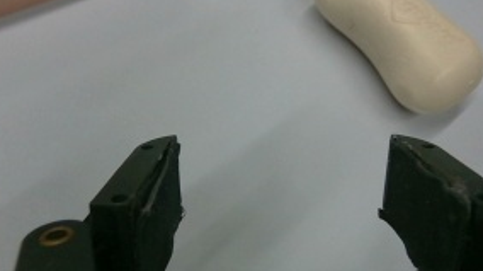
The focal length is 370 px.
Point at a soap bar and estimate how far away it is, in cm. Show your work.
Location: (424, 55)
Edge pixels: (369, 60), (428, 0)
Span in pixels = sqrt((428 - 369)**2 + (60 - 0)**2) = 84 px
Physical span ~ 4.1 cm
Depth = focal length * physical span / span in pixels = 370 * 4.1 / 84 = 18.1 cm
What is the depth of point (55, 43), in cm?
17.4
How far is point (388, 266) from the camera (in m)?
0.153
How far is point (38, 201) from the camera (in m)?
0.143
